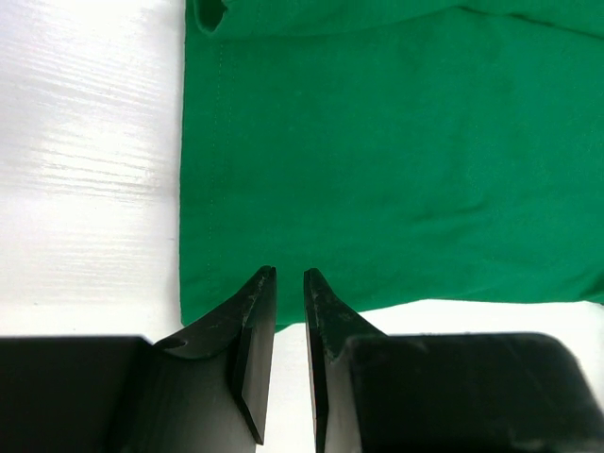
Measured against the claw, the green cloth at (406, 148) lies right.
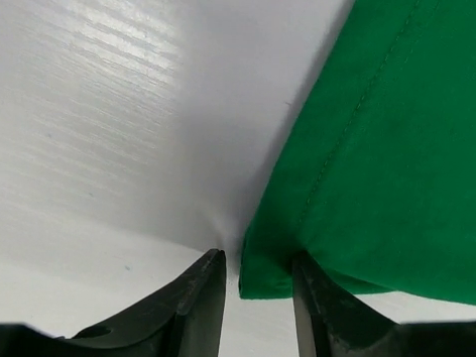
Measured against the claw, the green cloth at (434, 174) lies right.
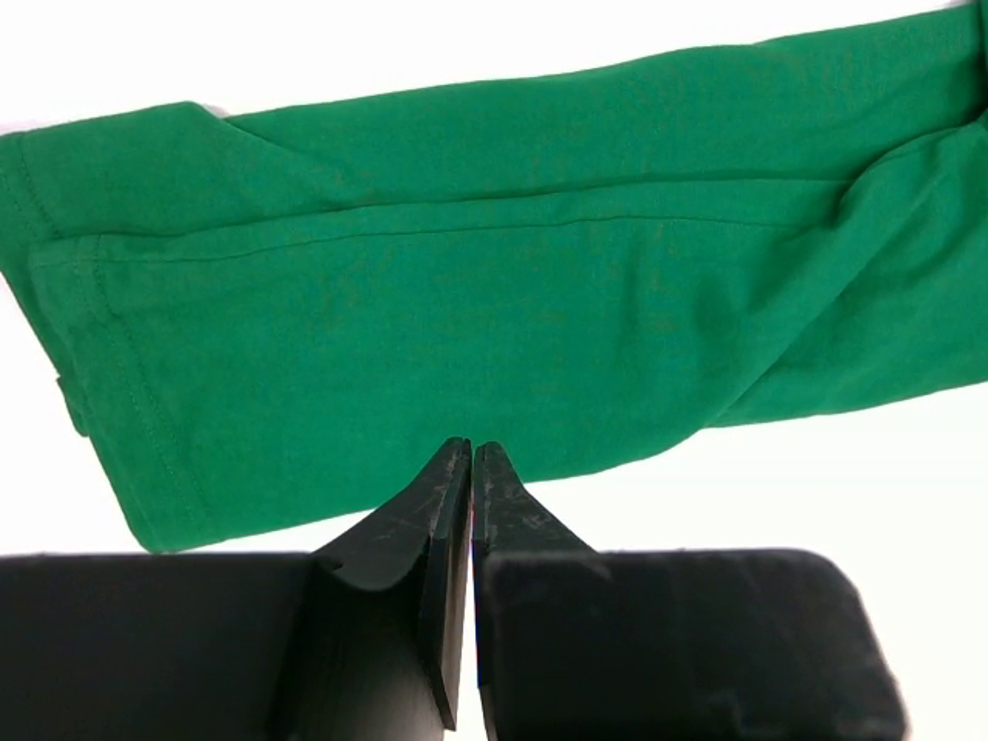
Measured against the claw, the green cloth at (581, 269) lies right.
